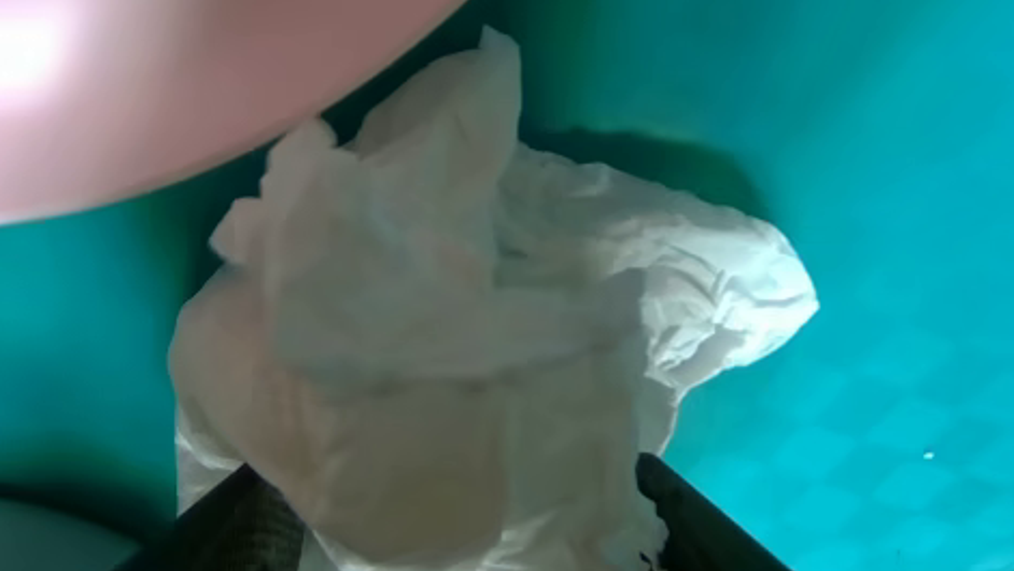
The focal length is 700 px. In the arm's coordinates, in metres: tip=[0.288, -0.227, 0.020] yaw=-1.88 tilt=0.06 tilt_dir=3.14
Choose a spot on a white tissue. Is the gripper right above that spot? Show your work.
White tissue: at (455, 332)
Where the gripper would land: (451, 358)
Gap right in the image: about 0.000 m
Gap up in the image: about 0.029 m
Image right, in the arm's axes = (cos(yaw), sin(yaw)) = (cos(-1.88), sin(-1.88)) = (-0.304, -0.953)
Image up, in the arm's axes = (-sin(yaw), cos(yaw)) = (0.953, -0.304)
Move = gap right * image right + gap up * image up = 0.000 * (-0.304, -0.953) + 0.029 * (0.953, -0.304) = (0.028, -0.009) m
Target = tip + move = (0.288, -0.227) + (0.028, -0.009) = (0.316, -0.236) m
Length of the move = sqrt(0.028^2 + (-0.009)^2) = 0.029 m
Lined up (within 0.02 m)? 0.029 >= 0.02, so no
